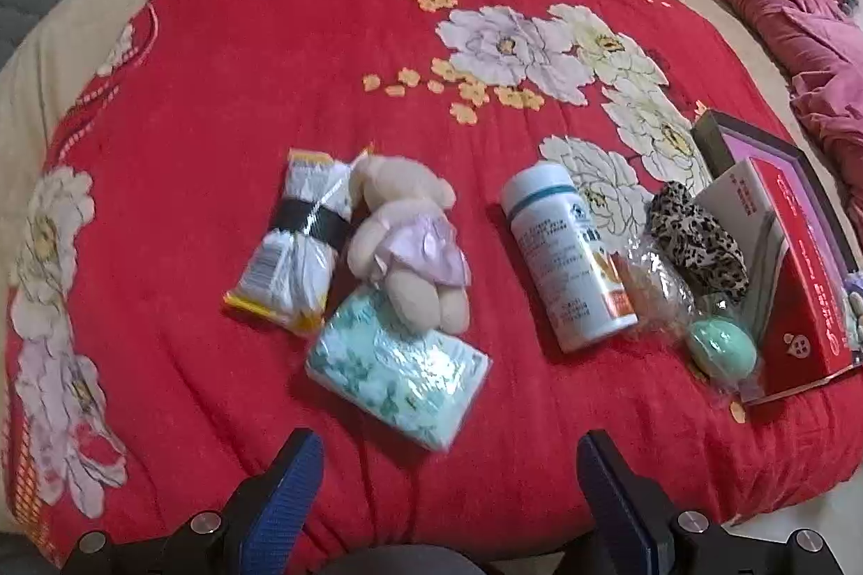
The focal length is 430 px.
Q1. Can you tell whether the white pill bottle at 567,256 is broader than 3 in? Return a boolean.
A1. false

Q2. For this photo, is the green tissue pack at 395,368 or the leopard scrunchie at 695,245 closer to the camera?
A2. green tissue pack

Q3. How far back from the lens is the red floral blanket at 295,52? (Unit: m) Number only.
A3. 0.287

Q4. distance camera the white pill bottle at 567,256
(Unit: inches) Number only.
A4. 9.2

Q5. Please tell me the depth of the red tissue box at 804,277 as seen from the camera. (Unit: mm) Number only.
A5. 230

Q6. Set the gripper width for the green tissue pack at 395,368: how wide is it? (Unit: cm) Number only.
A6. 4.4

